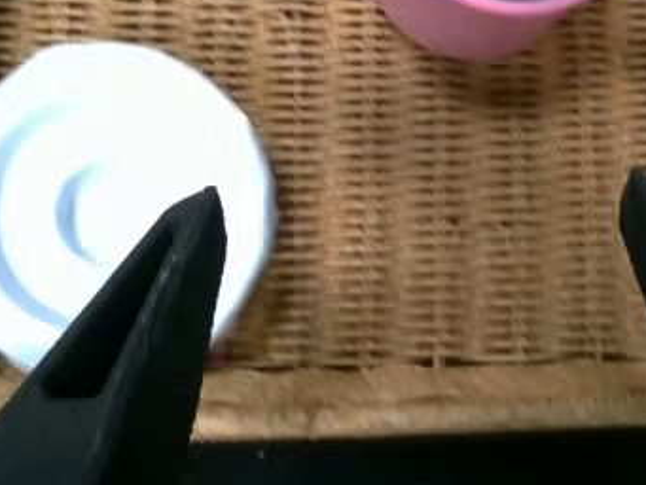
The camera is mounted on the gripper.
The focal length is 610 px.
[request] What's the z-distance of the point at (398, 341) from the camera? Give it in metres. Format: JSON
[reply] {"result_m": 0.225}
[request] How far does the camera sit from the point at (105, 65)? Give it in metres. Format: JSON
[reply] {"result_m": 0.209}
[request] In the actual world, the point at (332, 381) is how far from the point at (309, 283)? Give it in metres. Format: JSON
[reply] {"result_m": 0.040}
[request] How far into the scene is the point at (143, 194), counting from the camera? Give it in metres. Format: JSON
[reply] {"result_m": 0.222}
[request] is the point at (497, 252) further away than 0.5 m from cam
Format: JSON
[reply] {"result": false}
